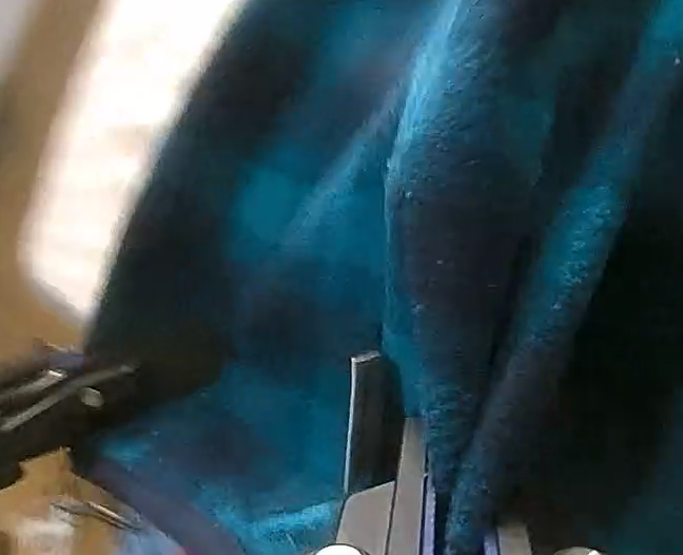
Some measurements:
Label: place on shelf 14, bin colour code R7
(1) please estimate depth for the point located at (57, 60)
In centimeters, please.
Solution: 170.0 centimetres
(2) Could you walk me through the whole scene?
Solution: Teal and dark fuzzy fabric hangs in folds across most of the view, with metal gripper parts reaching up into it from the bottom. On the left, a dark mechanical-looking object touches or sits close to the cloth. Behind it there is a blurry tan surface with a bright, pale patch.
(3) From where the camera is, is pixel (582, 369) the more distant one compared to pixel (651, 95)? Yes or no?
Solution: Yes
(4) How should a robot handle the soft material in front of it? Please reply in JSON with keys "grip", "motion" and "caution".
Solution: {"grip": "pinch a fold gently but firmly", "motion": "lift slowly and let it drape", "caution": "avoid snagging it on hard edges nearby"}
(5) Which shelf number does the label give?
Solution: Shelf 14
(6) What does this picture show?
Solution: A close-up of draped teal and dark fabric with a gripper at the bottom and a dark mechanical-looking object at the left.
